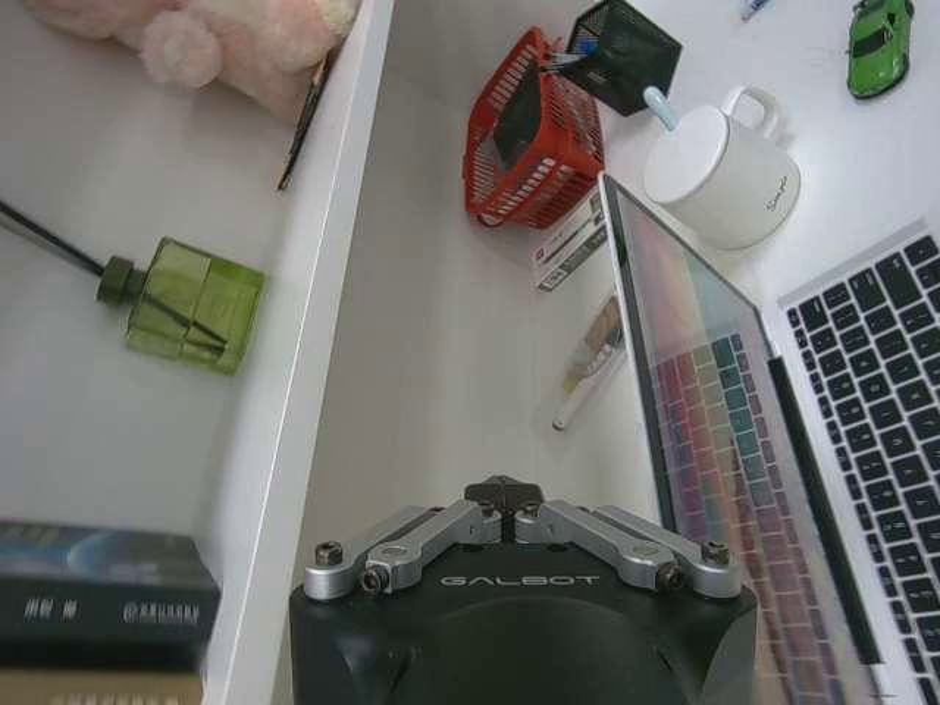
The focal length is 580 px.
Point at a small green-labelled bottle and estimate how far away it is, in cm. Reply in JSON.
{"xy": [194, 300], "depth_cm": 48.0}
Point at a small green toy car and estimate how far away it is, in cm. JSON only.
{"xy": [879, 50], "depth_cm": 38.7}
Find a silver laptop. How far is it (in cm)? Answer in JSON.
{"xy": [790, 414], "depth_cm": 37.7}
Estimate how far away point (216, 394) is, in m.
0.51
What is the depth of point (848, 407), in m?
0.34
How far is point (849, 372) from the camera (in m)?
0.35
